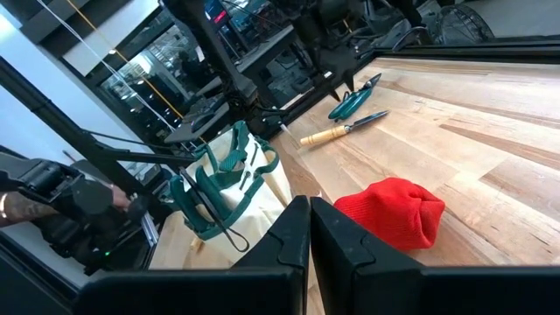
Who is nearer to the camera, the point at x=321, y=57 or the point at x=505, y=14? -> The point at x=321, y=57
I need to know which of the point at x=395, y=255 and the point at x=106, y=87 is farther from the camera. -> The point at x=106, y=87
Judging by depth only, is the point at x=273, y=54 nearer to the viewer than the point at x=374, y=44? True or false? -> False
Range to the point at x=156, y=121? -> Roughly 3.64 meters
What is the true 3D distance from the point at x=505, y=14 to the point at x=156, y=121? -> Roughly 3.79 meters
